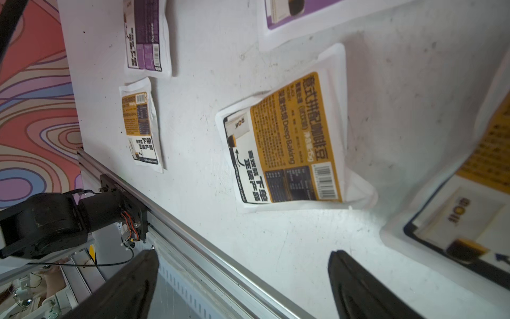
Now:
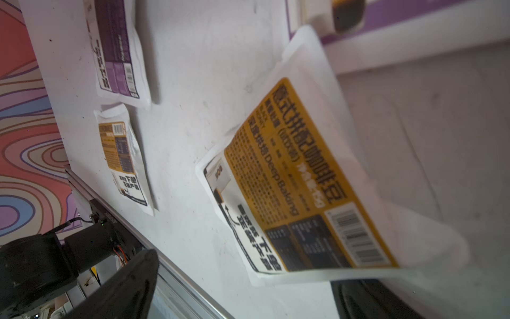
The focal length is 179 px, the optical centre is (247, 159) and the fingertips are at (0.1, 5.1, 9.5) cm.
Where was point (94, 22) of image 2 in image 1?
[131, 14]
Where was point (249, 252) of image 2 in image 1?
[244, 187]
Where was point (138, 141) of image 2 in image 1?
[156, 108]
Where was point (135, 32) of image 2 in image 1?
[165, 18]
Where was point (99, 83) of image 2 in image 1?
[127, 63]
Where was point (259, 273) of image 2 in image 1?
[247, 203]
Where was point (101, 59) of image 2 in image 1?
[133, 43]
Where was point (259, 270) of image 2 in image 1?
[248, 201]
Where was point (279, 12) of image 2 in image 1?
[261, 5]
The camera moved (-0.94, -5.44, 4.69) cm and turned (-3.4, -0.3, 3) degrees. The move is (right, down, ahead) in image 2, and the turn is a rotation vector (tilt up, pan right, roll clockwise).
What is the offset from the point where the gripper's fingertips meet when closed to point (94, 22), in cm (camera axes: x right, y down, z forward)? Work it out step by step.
Match in image 1: (131, 14)
Lens distortion: small
Without the rotation = (131, 14) rotated by (3.4, 0.3, -3) degrees = (118, 3)
Disparity in x = 118 - 94 = 24 px
Pixels from centre = 118 - 247 = -129 px
Depth = (focal length * move right - pixels from centre * move ahead) / disparity = (179 * (-0.94) - (-129) * 4.69) / 24 = (-168.26 - (-605.01)) / 24 = 436.75 / 24 = 18.2 cm
Right of the camera ≈ -15.6 cm
Down from the camera ≈ -13.1 cm
Offset = (right, down, depth) - fingertips = (-15.6, -13.1, 18.2) - (0.1, 5.1, 9.5) = (-15.7, -18.2, 8.7) cm
Between the fingers? no
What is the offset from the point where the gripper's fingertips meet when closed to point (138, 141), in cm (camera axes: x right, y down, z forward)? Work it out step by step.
Match in image 1: (156, 108)
Lens distortion: small, but non-square pixels can throw off triangulation
Depth by eye ≈ 20.4 cm
Right of the camera ≈ -12.5 cm
Down from the camera ≈ -1.9 cm
Offset = (right, down, depth) - fingertips = (-12.5, -1.9, 20.4) - (0.1, 5.1, 9.5) = (-12.6, -7.0, 10.9) cm
Between the fingers? no
